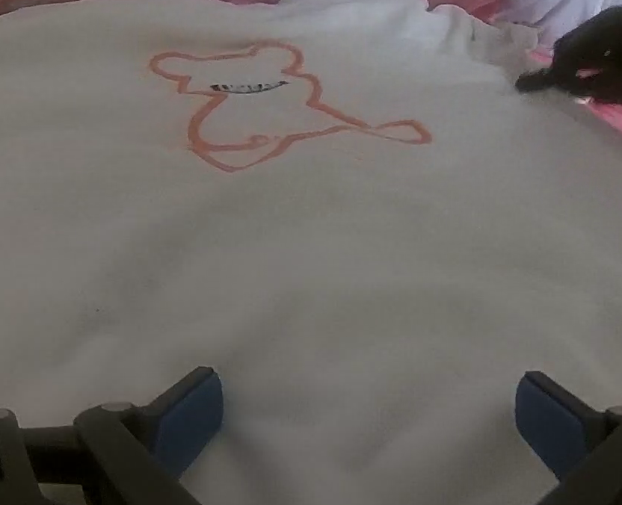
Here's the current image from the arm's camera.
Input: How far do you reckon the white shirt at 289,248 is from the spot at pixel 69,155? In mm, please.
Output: 104 mm
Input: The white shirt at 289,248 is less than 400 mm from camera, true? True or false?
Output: True
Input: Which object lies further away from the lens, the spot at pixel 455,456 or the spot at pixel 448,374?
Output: The spot at pixel 448,374
